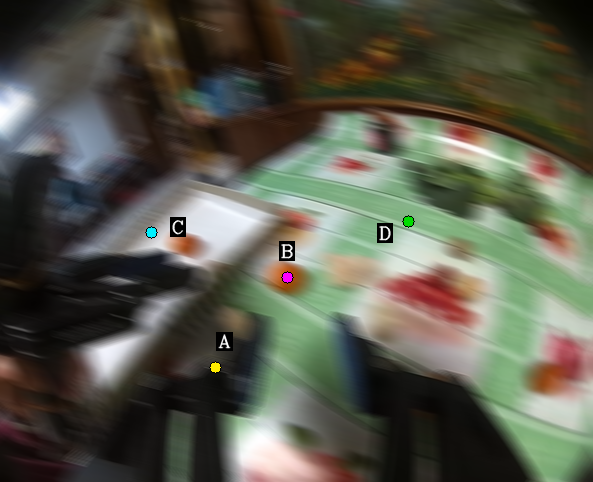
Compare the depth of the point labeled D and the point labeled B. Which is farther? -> The point labeled D.
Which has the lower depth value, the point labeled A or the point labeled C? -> The point labeled A.
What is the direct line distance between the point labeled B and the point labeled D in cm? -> 16.4 centimetres.
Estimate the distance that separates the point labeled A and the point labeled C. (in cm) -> 35.3 centimetres.
